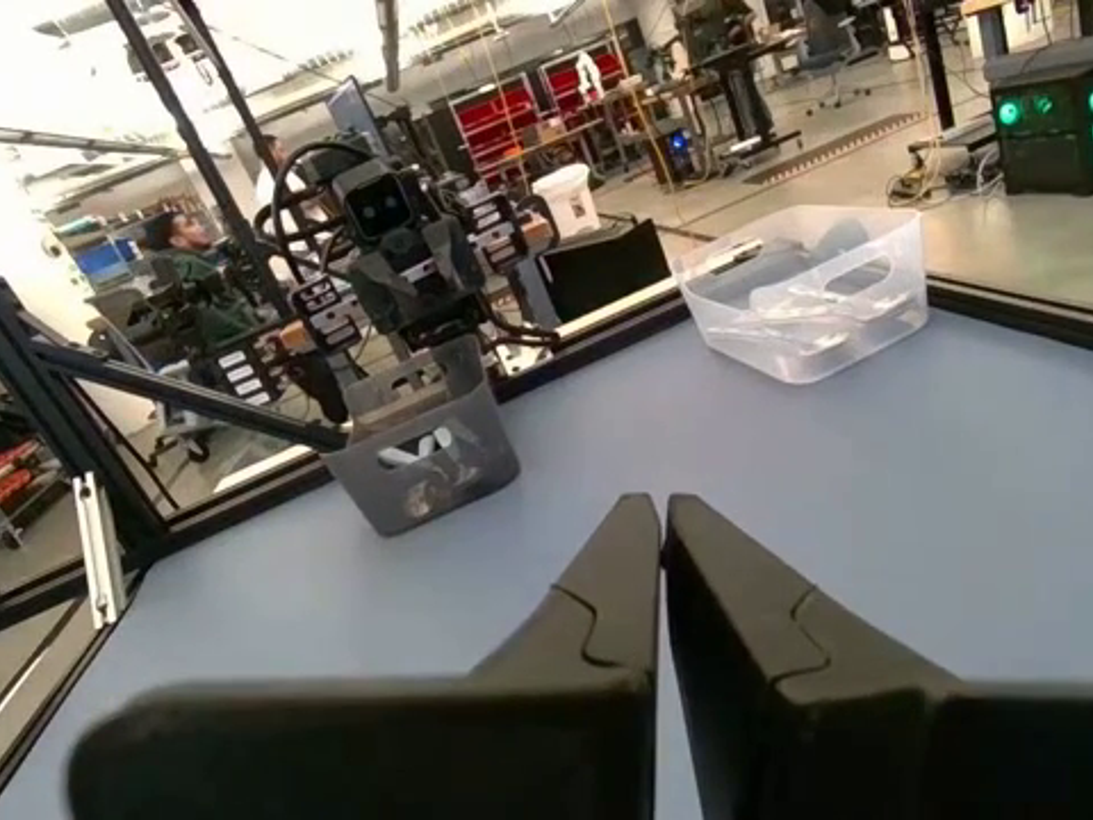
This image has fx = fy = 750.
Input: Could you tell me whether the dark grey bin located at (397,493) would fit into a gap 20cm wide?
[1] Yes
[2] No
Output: [1] Yes
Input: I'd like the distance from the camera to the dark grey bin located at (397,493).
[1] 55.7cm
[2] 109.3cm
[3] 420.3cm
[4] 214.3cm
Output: [1] 55.7cm
